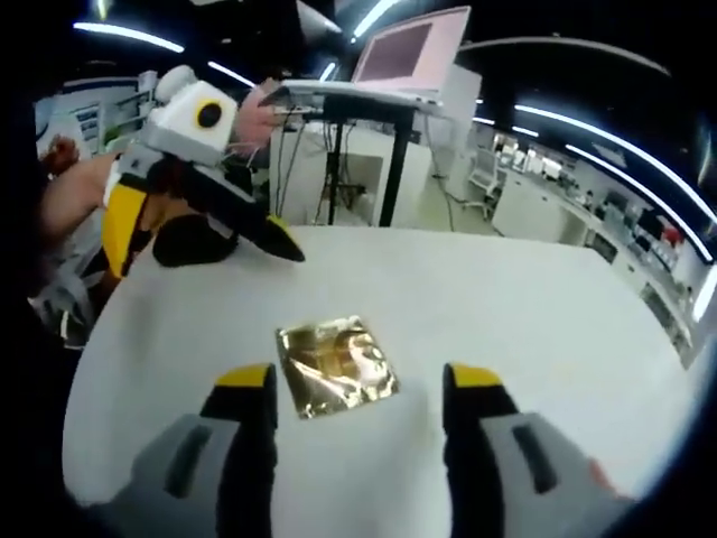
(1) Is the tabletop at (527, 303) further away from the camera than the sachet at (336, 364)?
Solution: yes
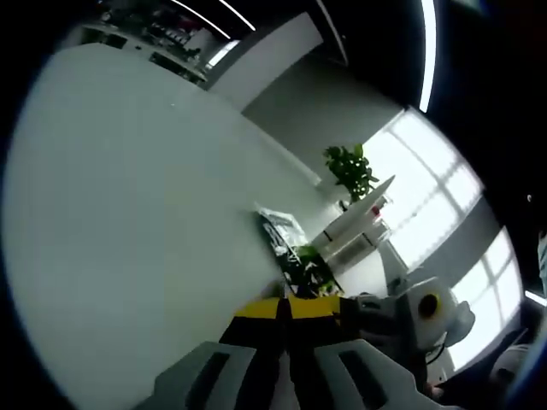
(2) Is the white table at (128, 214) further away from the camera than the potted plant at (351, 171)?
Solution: no
